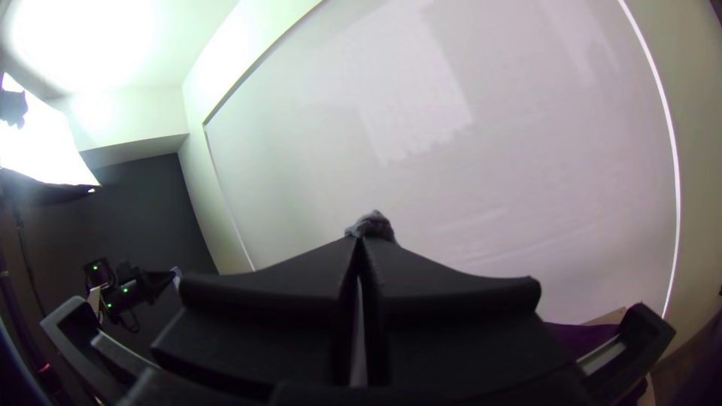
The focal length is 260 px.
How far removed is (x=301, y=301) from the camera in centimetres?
3.7

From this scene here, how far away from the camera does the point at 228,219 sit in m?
1.30

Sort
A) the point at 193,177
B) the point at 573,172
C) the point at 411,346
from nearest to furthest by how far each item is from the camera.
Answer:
the point at 411,346
the point at 573,172
the point at 193,177

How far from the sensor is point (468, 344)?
3.2 centimetres

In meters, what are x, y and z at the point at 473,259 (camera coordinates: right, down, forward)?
(0.337, 0.264, 0.697)

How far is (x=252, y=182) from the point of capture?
3.647 ft

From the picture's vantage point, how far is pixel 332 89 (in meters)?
0.82

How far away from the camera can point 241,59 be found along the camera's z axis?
3.330 feet

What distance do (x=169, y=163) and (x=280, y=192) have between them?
46.28 inches

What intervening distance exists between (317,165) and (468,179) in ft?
1.68

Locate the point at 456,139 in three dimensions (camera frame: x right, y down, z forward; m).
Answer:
(0.256, -0.089, 0.666)

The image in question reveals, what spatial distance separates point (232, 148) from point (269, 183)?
304mm

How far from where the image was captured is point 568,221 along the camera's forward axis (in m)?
0.54

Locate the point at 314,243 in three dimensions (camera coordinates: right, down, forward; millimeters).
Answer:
(-185, 284, 986)

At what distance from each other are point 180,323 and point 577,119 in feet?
2.52

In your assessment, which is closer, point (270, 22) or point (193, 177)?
point (270, 22)

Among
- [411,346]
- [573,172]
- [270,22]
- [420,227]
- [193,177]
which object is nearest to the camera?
[411,346]

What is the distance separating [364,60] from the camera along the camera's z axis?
74.7cm

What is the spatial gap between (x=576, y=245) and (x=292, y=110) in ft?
3.45

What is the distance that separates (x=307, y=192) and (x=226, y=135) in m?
0.58

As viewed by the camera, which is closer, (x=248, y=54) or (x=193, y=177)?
(x=248, y=54)

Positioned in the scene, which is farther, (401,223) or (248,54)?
(248,54)

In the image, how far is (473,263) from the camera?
69.9cm
